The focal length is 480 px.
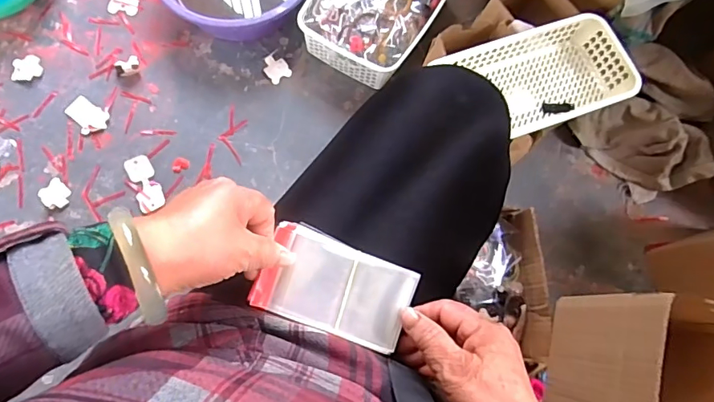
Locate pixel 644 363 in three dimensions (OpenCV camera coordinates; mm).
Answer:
(235, 132, 426)

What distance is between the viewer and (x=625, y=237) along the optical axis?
0.841 meters

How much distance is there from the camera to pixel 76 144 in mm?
776

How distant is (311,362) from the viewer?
332mm

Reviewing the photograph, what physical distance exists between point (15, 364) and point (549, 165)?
32.31 inches

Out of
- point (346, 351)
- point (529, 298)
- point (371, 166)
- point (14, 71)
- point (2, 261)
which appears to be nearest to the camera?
point (2, 261)

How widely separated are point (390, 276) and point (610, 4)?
2.071 ft

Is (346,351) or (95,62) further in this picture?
(95,62)

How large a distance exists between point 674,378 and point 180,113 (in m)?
0.767

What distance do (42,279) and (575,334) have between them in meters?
0.510

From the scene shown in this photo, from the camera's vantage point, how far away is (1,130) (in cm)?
76.9

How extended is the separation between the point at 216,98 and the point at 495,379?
2.226ft

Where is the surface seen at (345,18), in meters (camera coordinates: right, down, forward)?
(-0.022, -0.310, 0.785)

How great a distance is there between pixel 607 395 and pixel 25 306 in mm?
471

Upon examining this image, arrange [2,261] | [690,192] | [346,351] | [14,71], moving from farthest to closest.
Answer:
[690,192]
[14,71]
[346,351]
[2,261]

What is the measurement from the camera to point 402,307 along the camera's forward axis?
0.369m

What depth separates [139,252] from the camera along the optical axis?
0.271m

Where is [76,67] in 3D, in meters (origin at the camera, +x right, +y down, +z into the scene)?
(-0.506, -0.241, 0.807)

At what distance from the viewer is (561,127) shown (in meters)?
0.866

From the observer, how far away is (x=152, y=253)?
27.0cm

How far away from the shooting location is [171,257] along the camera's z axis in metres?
0.275

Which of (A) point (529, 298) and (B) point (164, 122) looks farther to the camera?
(B) point (164, 122)
